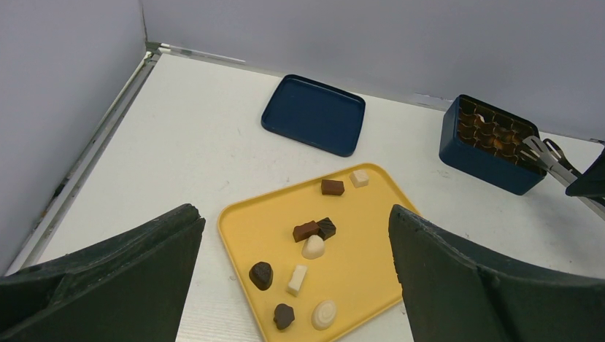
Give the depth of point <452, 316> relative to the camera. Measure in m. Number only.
0.082

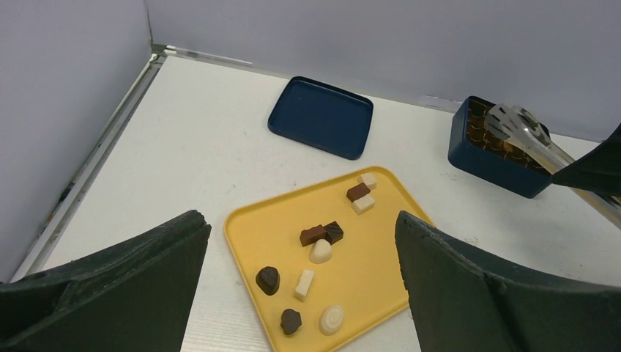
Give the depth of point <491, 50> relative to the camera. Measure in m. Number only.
0.646

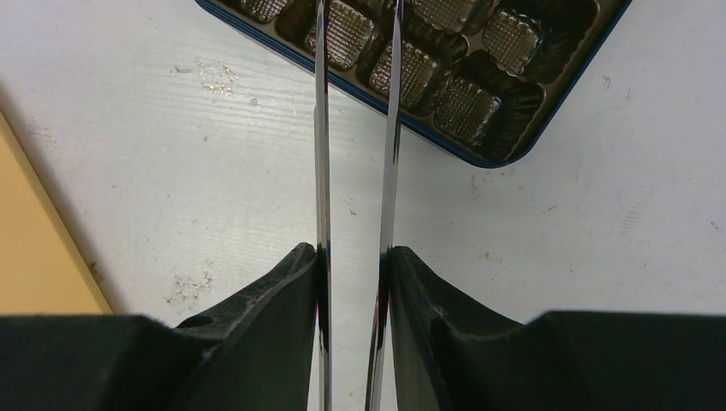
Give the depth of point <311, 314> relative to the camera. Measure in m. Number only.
0.113

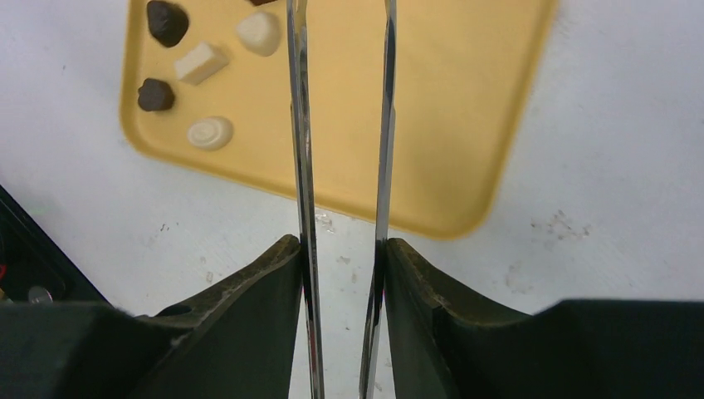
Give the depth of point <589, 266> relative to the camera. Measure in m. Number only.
0.252

